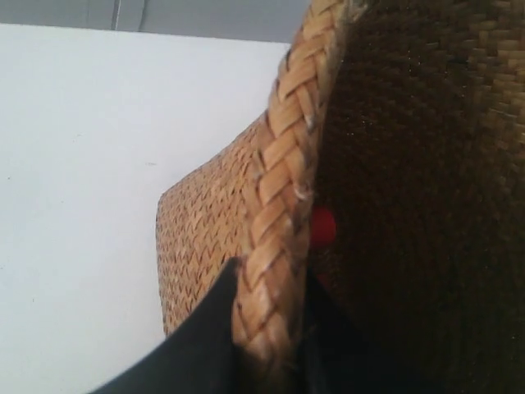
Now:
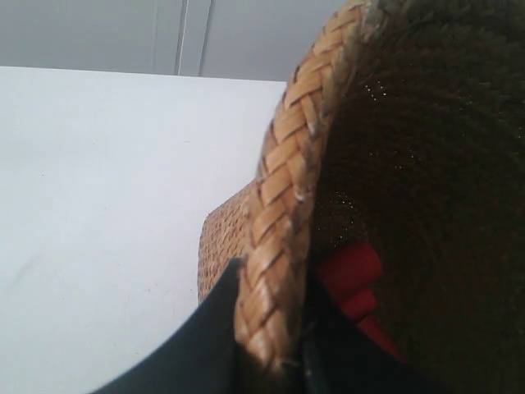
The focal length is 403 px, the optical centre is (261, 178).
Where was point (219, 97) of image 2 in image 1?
[188, 63]
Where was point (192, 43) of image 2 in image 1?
out of view
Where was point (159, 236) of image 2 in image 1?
[107, 335]
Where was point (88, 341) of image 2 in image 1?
out of view
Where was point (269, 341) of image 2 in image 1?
moved
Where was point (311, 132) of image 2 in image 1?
moved
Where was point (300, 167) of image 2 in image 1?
moved
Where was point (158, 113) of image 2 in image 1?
[99, 100]
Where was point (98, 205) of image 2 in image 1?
[14, 290]
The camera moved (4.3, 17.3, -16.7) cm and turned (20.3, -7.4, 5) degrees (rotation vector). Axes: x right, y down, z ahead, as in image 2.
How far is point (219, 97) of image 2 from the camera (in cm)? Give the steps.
Same point in image 1: (188, 63)
Lens distortion: small
Without the rotation = (188, 63) rotated by (-20.3, 7.4, -5) degrees = (240, 214)
Disparity in y = 214 - 97 = 117 px
Pixels from centre = 214 - 178 = 36 px
Depth = (focal length * move down - pixels from centre * move ahead) / disparity = (403 * 17.3 - 36 * (-16.7)) / 117 = (6971.9 - (-601.2)) / 117 = 7573.1 / 117 = 64.7 cm
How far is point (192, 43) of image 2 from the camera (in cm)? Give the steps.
Same point in image 1: out of view, so can't triangulate
Depth by eye ≈ 94.8 cm
